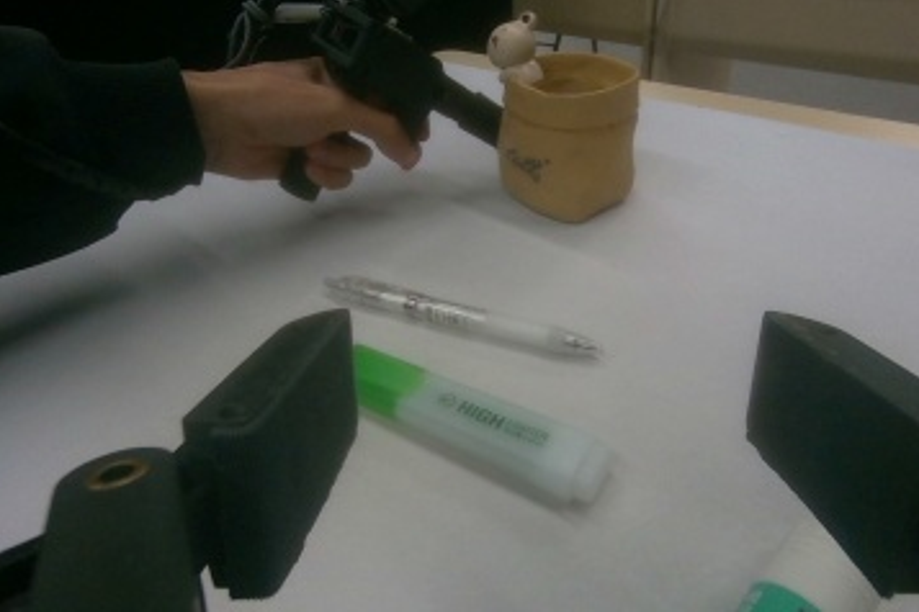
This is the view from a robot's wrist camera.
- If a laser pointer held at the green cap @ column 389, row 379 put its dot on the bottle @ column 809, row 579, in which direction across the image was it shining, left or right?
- Right
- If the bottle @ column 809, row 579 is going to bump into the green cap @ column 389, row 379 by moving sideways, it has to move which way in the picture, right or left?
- Left
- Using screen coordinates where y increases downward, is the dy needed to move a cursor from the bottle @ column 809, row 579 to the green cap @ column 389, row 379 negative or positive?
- Negative
